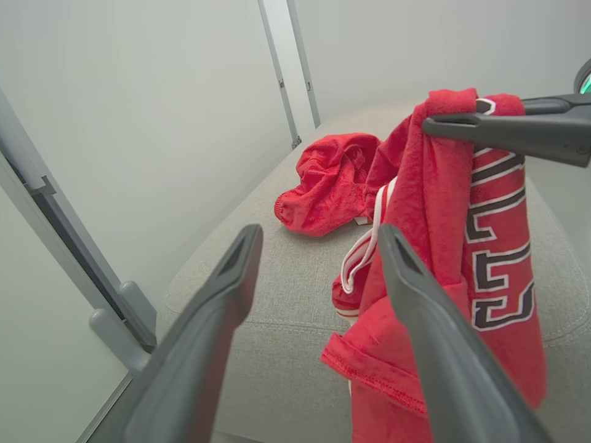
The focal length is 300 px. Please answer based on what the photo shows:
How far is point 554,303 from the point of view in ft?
0.815

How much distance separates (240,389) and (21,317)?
40.7cm

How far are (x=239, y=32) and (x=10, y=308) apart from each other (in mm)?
1063

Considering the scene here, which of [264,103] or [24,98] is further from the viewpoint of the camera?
[264,103]

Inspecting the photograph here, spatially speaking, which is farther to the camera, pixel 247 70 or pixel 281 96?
pixel 281 96

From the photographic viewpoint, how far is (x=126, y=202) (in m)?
0.707

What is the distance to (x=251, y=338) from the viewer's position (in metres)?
0.351

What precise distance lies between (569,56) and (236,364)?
4.426 ft

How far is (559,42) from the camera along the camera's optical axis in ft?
2.890

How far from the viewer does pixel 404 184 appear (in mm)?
178

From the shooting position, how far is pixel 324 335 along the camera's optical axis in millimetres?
311

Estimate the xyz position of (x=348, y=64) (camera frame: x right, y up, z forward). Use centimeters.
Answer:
(22.4, 66.6, 123.6)

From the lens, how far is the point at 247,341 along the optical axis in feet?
1.158

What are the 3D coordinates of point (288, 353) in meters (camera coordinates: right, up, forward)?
(-0.006, -0.141, 0.329)

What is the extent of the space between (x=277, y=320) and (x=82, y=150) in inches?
21.42

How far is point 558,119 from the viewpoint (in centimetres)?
12.5

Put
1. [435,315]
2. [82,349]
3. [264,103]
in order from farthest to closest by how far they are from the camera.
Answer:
[264,103] > [82,349] > [435,315]

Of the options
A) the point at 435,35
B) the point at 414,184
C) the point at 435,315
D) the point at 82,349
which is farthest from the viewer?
the point at 435,35

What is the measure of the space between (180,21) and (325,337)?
94.0cm

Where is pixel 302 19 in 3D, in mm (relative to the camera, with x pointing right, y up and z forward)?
(30, 840, 1218)

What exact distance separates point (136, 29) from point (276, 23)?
0.744m

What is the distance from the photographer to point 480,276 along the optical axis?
18.1cm

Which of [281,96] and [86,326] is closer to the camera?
[86,326]
